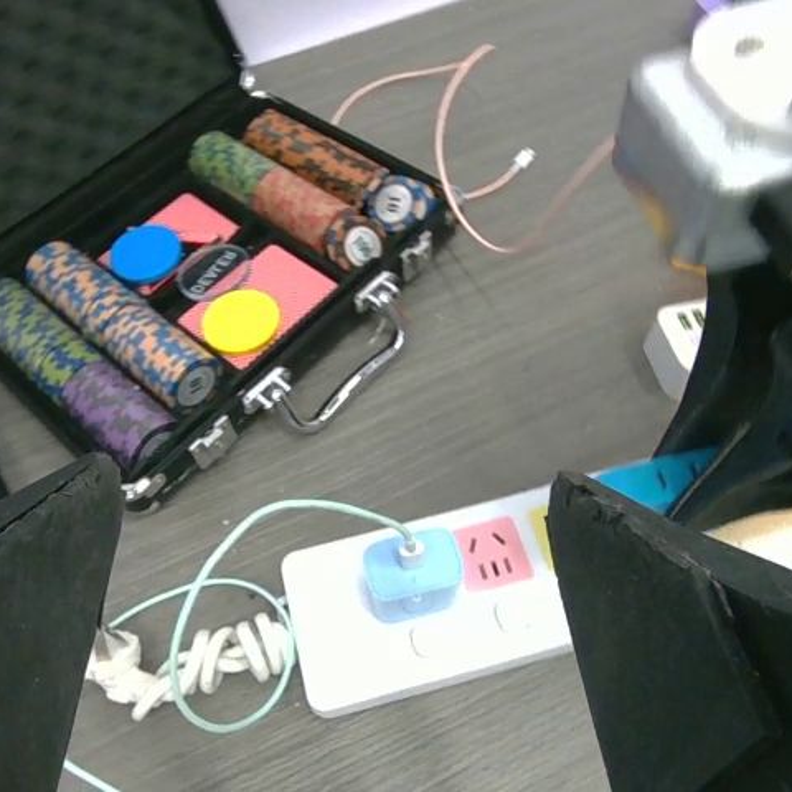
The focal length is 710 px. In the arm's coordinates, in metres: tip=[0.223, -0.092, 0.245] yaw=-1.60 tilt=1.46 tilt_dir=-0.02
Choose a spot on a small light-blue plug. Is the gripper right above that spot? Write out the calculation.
Small light-blue plug: at (410, 578)
Going straight down, the gripper lands at: (381, 693)
Error right in the picture ~ 0.015 m
Error up in the picture ~ 0.037 m
Picture right, in the arm's axes = (cos(yaw), sin(yaw)) = (cos(-1.60), sin(-1.60)) = (-0.029, -1.000)
Picture up, in the arm's axes = (-sin(yaw), cos(yaw)) = (1.000, -0.029)
Move = error right * picture right + error up * picture up = 0.015 * (-0.029, -1.000) + 0.037 * (1.000, -0.029) = (0.037, -0.016) m
Goal = tip + move = (0.223, -0.092) + (0.037, -0.016) = (0.260, -0.108) m
Length of the move = sqrt(0.037**2 + (-0.016)**2) = 0.040 m
Lined up (within 0.02 m)? 0.040 >= 0.02, so no
